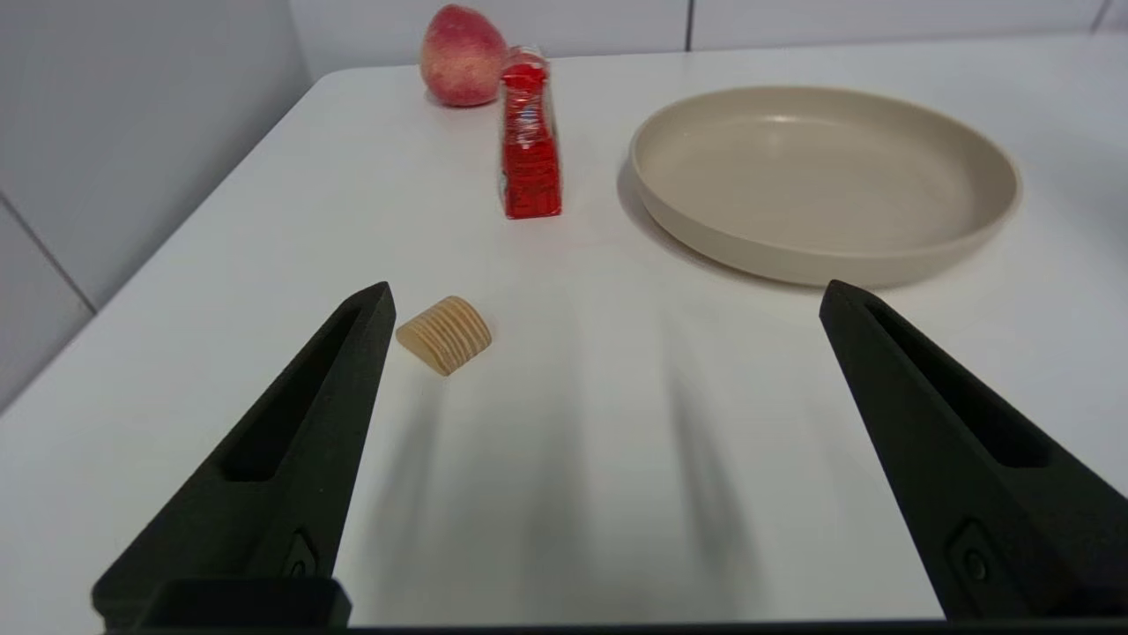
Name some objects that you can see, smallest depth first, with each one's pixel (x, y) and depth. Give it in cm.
1. ridged wooden block: [448, 333]; 25.7 cm
2. red candy package: [530, 165]; 32.8 cm
3. beige oval tray: [801, 185]; 36.0 cm
4. pink peach: [463, 55]; 45.3 cm

